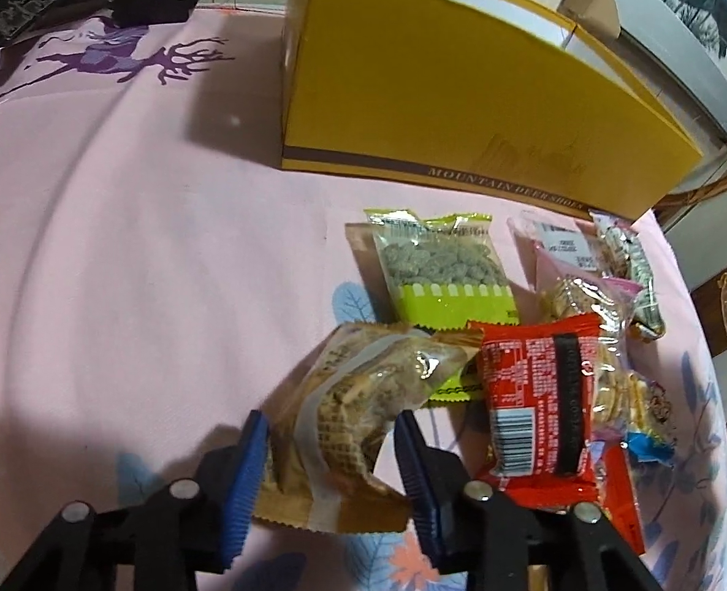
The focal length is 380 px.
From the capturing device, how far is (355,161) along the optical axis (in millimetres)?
210

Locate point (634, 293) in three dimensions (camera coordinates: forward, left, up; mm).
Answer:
(183, -163, 4)

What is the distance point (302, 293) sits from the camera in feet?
0.566

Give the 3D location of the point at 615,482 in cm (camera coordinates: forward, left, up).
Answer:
(14.7, -13.5, -9.3)

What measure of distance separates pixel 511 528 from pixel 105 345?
0.161m

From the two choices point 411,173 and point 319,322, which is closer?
point 319,322

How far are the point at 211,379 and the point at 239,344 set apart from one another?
20 mm

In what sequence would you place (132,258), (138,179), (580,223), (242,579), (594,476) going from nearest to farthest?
(242,579)
(594,476)
(132,258)
(138,179)
(580,223)

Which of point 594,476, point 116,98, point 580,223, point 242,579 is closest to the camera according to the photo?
point 242,579

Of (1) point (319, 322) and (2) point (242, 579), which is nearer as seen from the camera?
(2) point (242, 579)

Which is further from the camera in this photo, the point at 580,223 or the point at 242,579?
the point at 580,223

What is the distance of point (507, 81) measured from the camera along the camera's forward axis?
163 millimetres

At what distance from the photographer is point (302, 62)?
5.85 inches

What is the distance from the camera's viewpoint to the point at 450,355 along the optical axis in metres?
0.131

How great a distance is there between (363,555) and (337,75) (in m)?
0.210

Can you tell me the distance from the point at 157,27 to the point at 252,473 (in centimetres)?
44.0

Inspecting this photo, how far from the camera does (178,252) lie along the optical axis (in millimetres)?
165

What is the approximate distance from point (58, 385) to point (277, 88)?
251 millimetres

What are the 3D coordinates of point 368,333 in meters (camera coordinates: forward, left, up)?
(0.135, -0.002, -0.014)

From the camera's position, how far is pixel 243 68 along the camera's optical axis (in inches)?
10.35

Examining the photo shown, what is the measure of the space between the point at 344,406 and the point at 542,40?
0.620 feet

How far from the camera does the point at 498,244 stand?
22.8 centimetres

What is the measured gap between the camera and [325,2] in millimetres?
122
